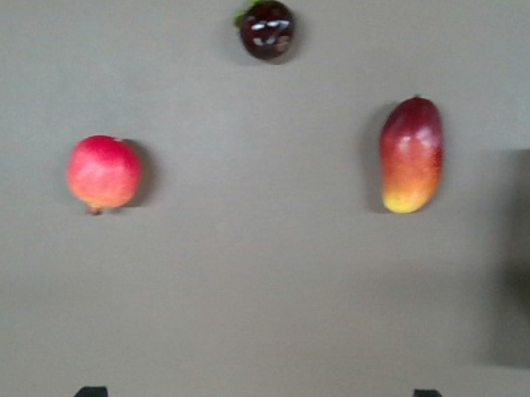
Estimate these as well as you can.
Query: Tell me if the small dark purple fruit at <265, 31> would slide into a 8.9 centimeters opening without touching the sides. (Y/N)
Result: Y
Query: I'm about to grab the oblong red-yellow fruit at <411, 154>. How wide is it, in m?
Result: roughly 0.065 meters
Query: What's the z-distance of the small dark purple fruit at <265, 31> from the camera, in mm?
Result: Its depth is about 527 millimeters.
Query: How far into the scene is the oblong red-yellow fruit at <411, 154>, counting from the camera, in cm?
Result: Approximately 52.5 centimeters.
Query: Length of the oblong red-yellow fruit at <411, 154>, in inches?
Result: Approximately 4.6 inches.
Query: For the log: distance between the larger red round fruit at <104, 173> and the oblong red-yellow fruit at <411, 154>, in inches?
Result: I'd say 12.5 inches.
